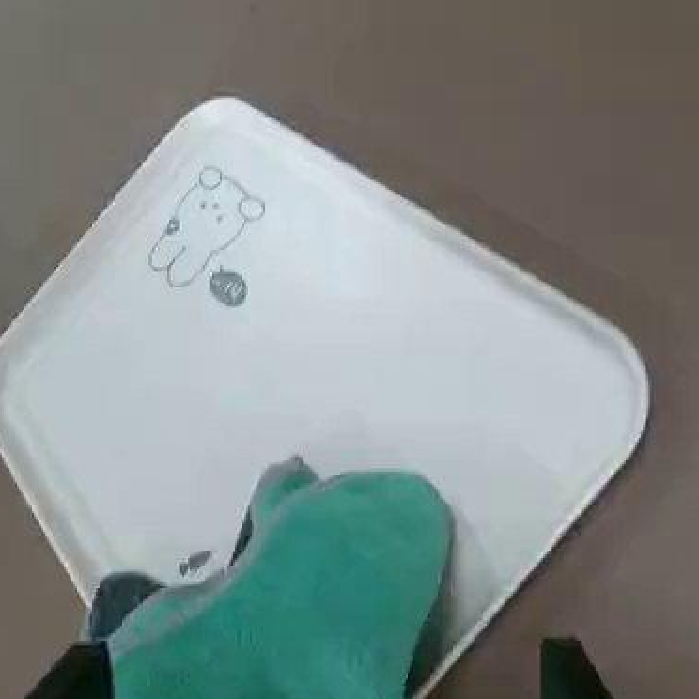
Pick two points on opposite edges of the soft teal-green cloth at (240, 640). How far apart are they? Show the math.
Physical size ≈ 8.5 cm
Edge pixels: (120, 628), (410, 659)
Apparent size = √((410 − 120)² + (659 − 628)²) = 292 px
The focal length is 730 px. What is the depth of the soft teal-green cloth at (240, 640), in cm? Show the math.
Depth = focal length × physical size / apparent size = 730 × 8.5 / 292 = 21.2 cm
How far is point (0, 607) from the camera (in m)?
0.347
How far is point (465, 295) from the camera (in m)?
0.292
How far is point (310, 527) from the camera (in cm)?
22.8
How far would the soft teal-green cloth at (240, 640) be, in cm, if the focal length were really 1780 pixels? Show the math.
Depth = focal length × physical size / apparent size = 1780 × 8.5 / 292 = 51.8 cm
